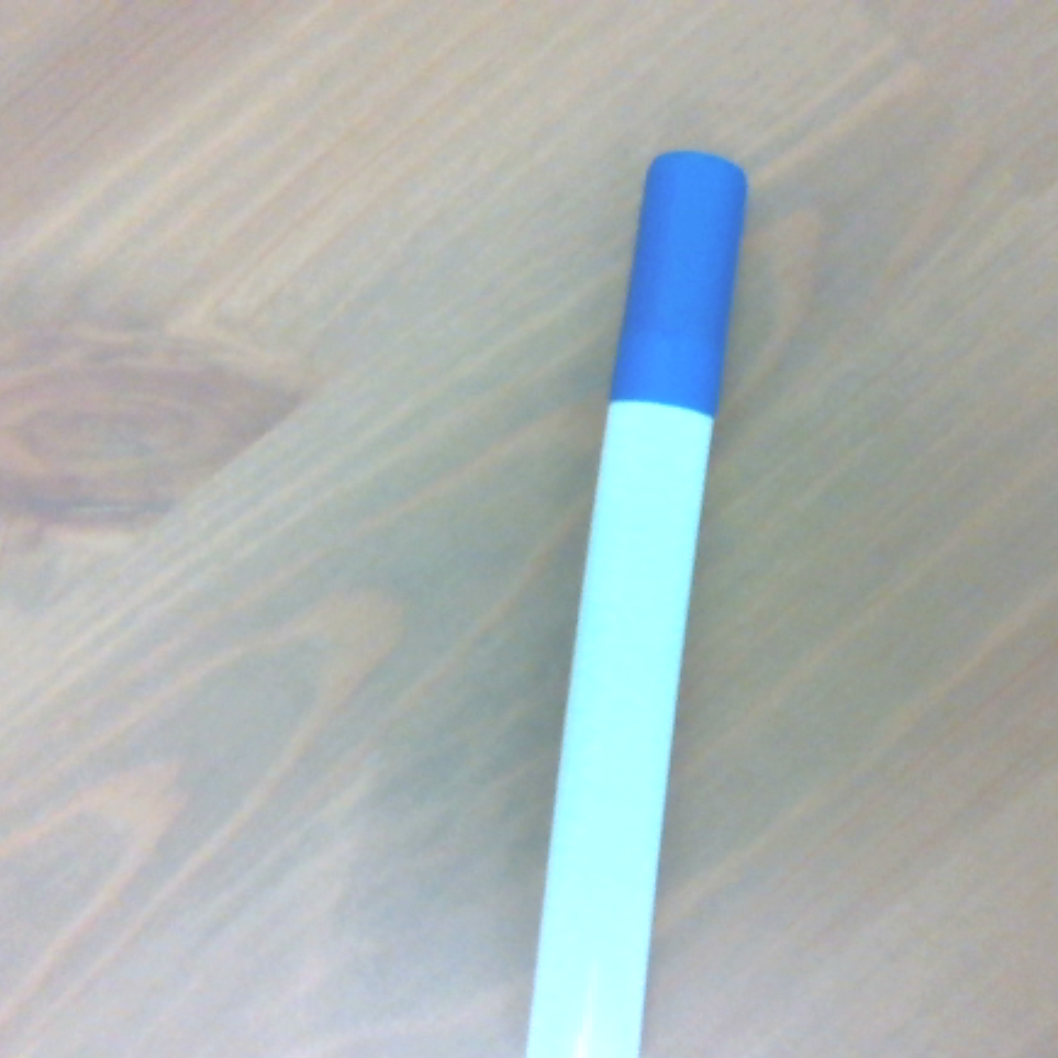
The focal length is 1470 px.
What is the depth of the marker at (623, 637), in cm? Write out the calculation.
True size ≈ 1.4 cm
Endpoints: (575, 631), (682, 645)
Size in the image = √((682 − 575)² + (645 − 631)²) = 108 px
Depth = focal length × true size ÷ size in the image = 1470 × 1.4 ÷ 108 = 19.1 cm
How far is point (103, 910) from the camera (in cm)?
20.7
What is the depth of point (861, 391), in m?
0.212
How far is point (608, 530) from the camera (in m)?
0.196
